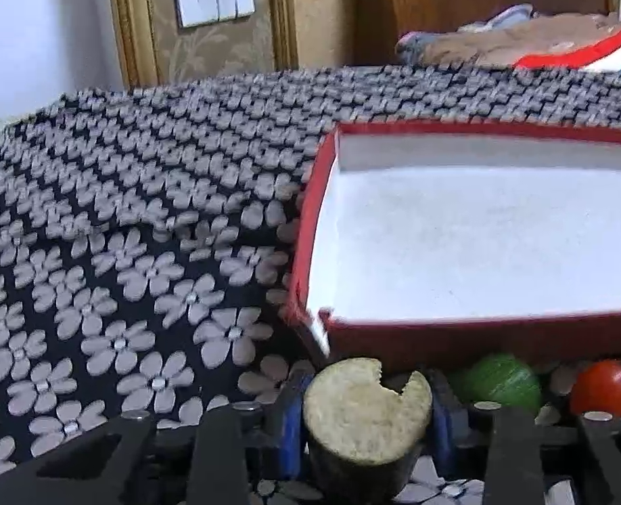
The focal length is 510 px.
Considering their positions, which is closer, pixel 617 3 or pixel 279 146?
pixel 279 146

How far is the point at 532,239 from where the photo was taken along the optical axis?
0.27 meters

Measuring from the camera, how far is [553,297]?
22.8 cm

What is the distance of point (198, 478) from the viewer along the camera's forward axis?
0.244ft

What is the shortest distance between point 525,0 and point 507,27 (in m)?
0.37

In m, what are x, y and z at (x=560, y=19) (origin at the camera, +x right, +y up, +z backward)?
(0.836, 0.810, -1.455)

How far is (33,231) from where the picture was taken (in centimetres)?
33.8

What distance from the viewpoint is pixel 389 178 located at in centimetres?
33.7

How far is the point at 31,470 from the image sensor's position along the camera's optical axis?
0.07 m

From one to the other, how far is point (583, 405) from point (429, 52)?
1083mm

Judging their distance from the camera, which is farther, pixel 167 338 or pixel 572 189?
pixel 572 189

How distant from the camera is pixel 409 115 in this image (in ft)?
1.54

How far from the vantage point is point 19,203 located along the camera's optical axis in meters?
0.38

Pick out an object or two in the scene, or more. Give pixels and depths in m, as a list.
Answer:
- flowered cloth [67, 284]: 0.278 m
- red box [575, 335]: 0.178 m

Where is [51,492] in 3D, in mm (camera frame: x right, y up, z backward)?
(-41, -36, -64)

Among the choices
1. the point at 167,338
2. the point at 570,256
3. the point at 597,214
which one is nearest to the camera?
the point at 167,338

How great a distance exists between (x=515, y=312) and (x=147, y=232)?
22.4 cm

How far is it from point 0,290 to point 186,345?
15.0 cm
